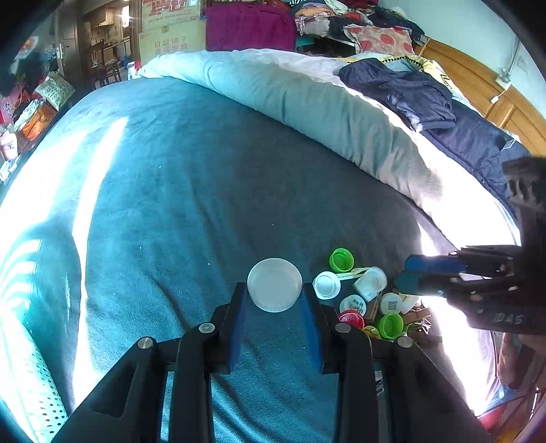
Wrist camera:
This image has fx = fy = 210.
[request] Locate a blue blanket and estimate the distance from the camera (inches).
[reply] (x=177, y=204), 9.8 inches
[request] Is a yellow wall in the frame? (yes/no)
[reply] no
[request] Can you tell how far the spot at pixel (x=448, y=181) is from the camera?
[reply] about 10.4 inches
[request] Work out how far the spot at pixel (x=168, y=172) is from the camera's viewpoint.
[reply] about 11.0 inches
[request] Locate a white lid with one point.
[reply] (x=275, y=284)
